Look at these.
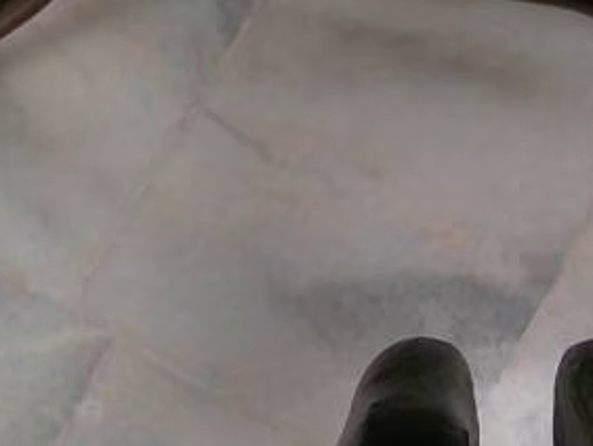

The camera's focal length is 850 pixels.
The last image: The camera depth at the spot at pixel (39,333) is 70.7 cm.
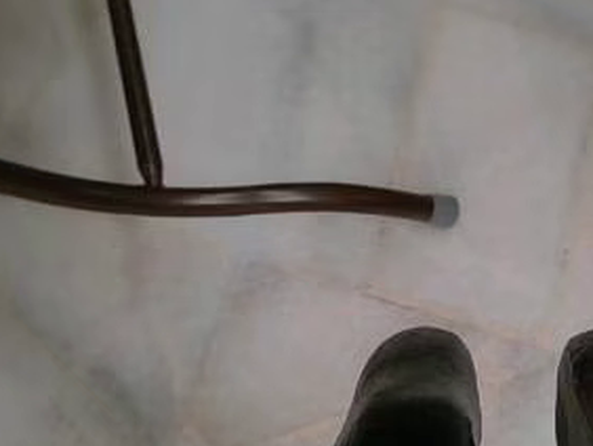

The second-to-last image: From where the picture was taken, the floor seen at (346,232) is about 68.8 cm away.
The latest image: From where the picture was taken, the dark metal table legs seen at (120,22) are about 68.0 cm away.
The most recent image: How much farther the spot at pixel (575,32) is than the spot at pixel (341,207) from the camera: 9.8 cm.
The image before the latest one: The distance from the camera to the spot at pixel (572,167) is 67.3 cm.
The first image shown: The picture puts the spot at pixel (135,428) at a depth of 67.4 cm.
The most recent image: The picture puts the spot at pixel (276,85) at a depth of 78.8 cm.
